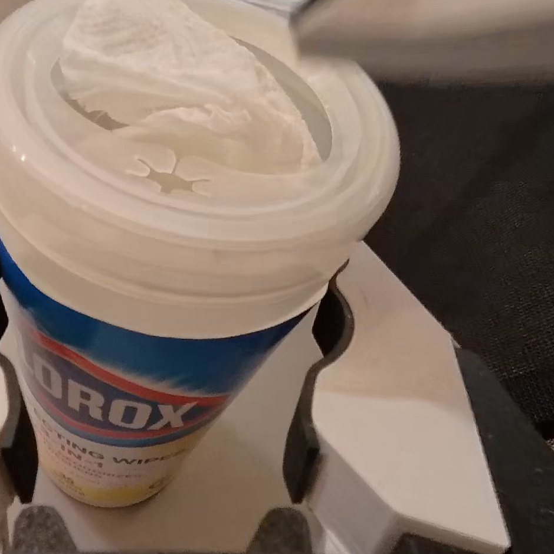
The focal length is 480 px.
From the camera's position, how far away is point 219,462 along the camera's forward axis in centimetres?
25.7

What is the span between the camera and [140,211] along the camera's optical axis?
6.8 cm

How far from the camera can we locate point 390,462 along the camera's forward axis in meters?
0.074

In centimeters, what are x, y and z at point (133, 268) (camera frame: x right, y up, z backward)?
(-2.4, 0.1, -7.2)

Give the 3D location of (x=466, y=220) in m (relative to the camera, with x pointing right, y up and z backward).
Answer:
(0.105, 0.034, -0.317)

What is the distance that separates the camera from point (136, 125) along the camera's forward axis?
0.089 m

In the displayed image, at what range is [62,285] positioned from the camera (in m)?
0.079

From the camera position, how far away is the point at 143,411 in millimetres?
113

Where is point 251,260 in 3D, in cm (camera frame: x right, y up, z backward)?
(-0.5, 0.3, -7.5)

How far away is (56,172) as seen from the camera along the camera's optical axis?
0.218 feet

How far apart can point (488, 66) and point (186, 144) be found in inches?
2.05

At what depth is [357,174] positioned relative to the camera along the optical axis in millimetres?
90

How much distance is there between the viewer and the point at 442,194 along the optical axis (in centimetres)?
34.1
